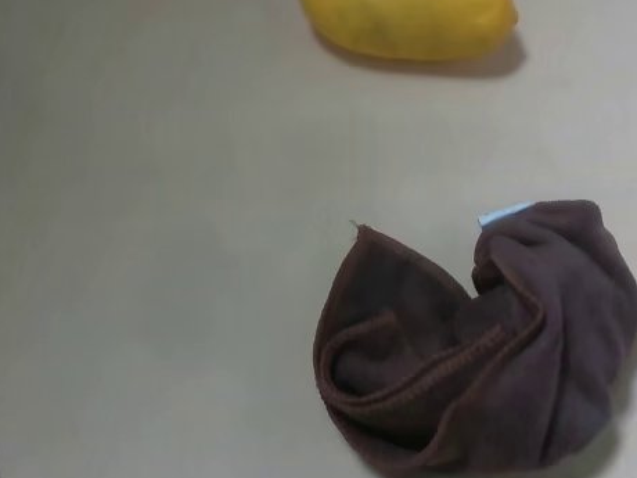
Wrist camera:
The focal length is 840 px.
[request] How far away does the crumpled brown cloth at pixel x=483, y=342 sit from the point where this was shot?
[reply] 0.325 meters
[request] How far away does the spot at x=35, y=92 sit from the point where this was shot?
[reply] 0.476 meters
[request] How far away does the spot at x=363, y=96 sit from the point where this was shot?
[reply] 0.474 meters
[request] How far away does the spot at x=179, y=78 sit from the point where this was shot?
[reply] 0.482 meters
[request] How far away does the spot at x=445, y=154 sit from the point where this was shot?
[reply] 0.452 meters
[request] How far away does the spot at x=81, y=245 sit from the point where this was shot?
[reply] 0.421 meters
